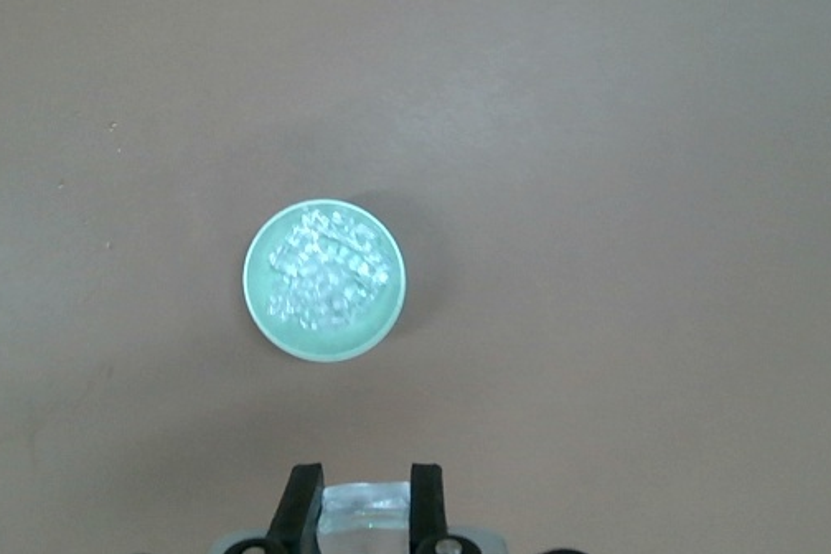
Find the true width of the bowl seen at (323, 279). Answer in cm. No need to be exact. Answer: Approximately 14 cm
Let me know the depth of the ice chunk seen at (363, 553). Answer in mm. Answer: Approximately 145 mm
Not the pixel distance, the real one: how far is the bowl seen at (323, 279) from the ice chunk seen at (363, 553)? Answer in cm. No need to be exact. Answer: Approximately 42 cm
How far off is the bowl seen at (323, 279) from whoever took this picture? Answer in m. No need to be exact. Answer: Approximately 0.55 m
